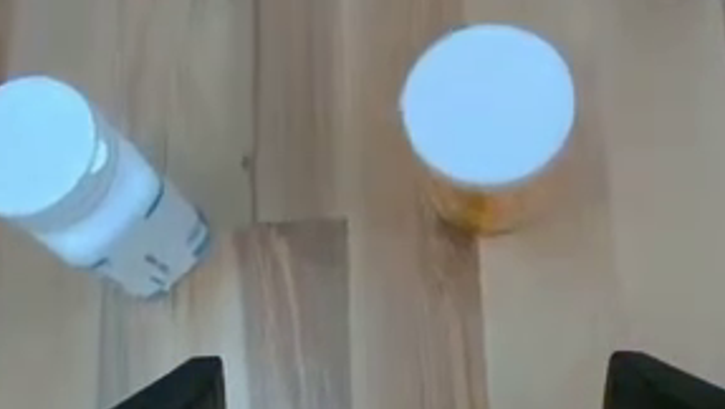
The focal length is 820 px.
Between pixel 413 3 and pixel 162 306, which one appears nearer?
pixel 162 306

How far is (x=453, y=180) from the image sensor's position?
0.215 meters

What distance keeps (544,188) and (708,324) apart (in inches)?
2.65

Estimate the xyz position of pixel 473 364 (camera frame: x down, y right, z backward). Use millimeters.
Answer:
(52, 36, -263)

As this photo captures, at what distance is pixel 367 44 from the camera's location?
301 millimetres

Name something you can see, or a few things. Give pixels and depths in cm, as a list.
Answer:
- orange bottle (486,117): 21.6 cm

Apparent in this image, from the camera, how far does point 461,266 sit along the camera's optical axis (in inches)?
10.75

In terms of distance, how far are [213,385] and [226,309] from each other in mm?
185

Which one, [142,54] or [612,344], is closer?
[612,344]

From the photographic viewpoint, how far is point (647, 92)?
0.283m

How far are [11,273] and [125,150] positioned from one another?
9.8cm

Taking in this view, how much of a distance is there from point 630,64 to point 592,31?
18 millimetres

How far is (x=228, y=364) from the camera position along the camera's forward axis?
0.894 feet

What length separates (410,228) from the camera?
279 mm

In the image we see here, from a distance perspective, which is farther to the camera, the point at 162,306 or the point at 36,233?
the point at 162,306

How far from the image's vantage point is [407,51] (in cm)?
29.8

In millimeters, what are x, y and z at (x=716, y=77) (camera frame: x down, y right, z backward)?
(-43, 119, -281)

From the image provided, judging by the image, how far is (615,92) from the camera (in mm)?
284
